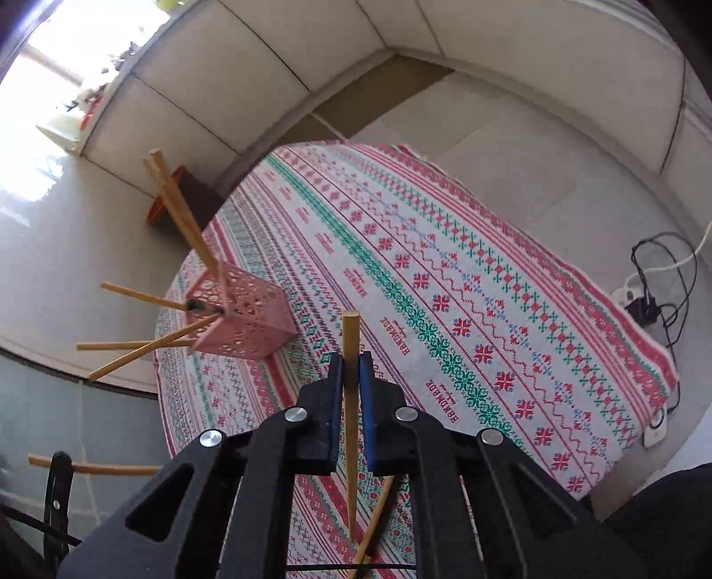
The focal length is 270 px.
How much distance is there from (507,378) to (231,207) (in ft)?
1.617

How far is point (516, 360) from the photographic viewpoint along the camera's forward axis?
17.8cm

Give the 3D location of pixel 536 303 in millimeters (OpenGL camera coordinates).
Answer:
(146, -7, -181)

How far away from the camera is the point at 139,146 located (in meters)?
0.731

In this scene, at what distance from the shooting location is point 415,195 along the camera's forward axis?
0.898 feet

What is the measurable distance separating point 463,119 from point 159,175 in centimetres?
74.1

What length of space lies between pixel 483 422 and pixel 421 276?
0.138 meters

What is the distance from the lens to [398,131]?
0.699 m

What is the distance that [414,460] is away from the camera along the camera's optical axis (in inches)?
2.38

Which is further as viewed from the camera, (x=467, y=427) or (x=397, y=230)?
(x=397, y=230)

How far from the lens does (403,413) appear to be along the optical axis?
0.074 metres

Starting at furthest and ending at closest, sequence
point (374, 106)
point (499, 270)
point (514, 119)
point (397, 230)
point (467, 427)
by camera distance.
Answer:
point (374, 106), point (514, 119), point (397, 230), point (499, 270), point (467, 427)

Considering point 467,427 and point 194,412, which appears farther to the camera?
point 194,412

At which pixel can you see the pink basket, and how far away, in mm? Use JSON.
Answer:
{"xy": [248, 320], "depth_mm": 235}

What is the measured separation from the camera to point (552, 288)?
0.579 feet

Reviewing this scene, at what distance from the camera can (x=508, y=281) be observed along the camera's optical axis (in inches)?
7.81

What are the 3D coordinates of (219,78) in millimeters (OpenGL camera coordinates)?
(-495, 803, -695)

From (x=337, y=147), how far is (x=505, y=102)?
579 millimetres
